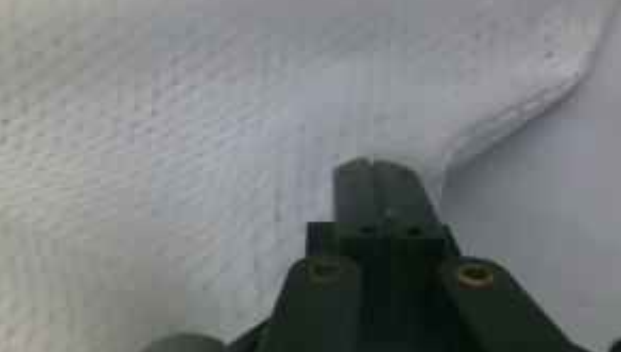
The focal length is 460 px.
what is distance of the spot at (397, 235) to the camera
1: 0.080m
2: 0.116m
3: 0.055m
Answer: 1
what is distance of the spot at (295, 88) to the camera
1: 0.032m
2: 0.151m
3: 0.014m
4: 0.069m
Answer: 2
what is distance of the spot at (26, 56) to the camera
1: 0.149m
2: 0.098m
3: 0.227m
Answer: 1
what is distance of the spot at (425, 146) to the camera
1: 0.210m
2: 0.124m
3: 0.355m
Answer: 2
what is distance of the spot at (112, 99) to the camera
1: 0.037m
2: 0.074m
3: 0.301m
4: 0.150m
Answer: 4
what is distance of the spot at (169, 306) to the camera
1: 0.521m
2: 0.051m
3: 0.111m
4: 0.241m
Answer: 3
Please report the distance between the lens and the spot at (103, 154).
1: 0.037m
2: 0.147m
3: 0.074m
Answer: 2
